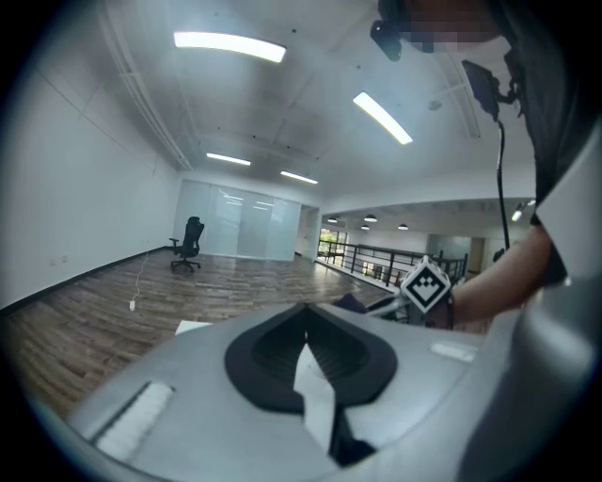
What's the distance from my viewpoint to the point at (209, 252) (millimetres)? Roughly 3892 mm
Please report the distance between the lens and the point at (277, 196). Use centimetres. Roughly 474.3 cm
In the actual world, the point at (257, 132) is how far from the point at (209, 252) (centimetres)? Roughly 369.1 cm
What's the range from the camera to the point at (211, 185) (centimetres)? Roughly 385.9 cm
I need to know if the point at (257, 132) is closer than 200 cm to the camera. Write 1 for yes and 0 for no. 0
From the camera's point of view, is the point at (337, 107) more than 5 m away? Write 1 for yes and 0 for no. 0
